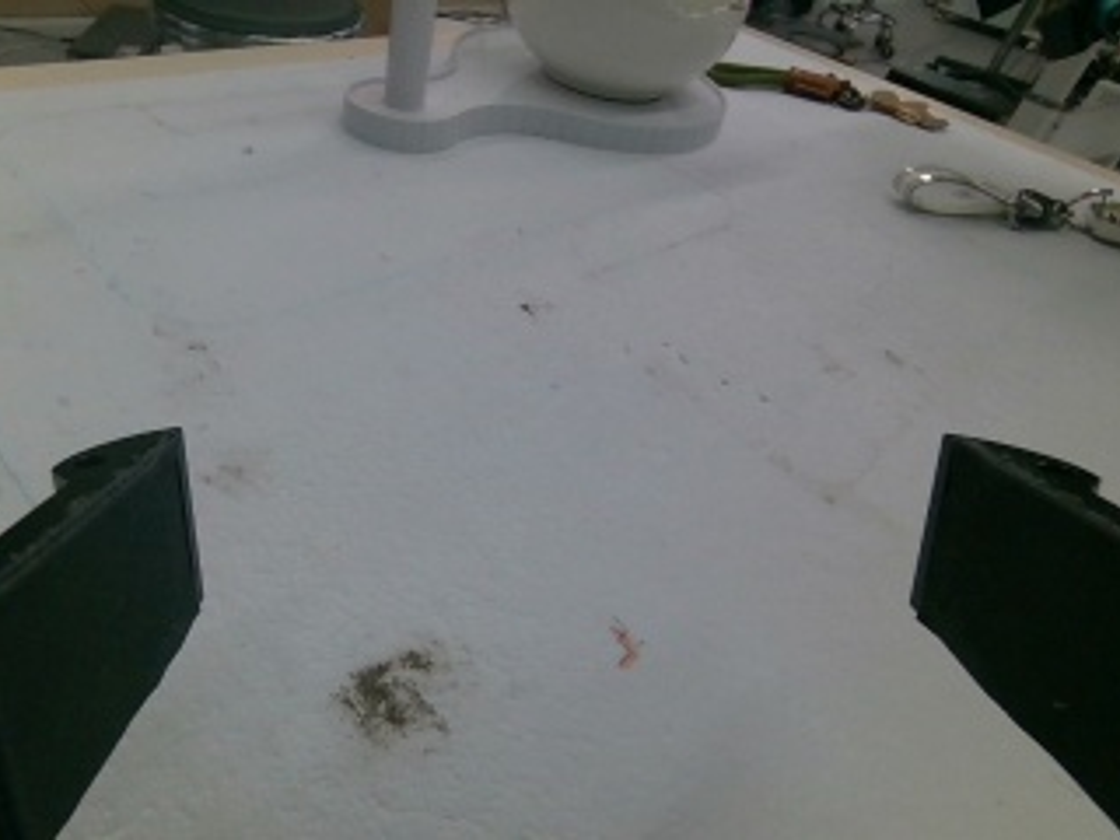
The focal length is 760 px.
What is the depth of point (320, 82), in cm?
41.3
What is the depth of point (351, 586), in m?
0.179
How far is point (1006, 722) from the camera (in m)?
0.181
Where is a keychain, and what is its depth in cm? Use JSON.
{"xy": [939, 190], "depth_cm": 44.4}
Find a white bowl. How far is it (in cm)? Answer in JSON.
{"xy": [621, 47], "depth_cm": 38.8}
